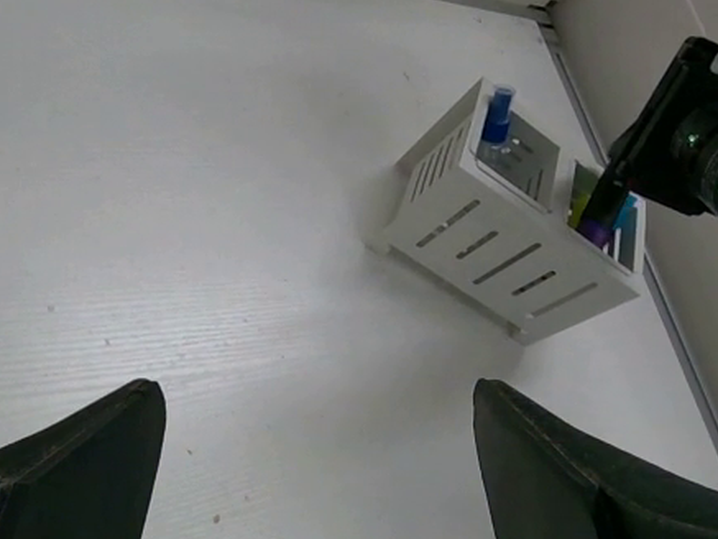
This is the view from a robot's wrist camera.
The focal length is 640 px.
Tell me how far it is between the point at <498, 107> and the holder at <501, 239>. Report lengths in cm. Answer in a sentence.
My estimate is 10.1 cm.
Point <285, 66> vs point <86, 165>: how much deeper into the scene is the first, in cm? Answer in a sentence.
My estimate is 14.0 cm.
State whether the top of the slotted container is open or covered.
Open
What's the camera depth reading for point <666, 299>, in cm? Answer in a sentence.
Point <666, 299> sits about 78.8 cm away.
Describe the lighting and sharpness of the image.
Dim lighting, slightly soft focus
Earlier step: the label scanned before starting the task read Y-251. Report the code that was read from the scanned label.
The scanned label read Y-251.
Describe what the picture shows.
A white slotted container holding a few colourful items stands on a pale surface, with two dark gripper fingers at the bottom and a black device reaching in from the right.
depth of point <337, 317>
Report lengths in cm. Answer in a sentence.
I'd say 51.5 cm.
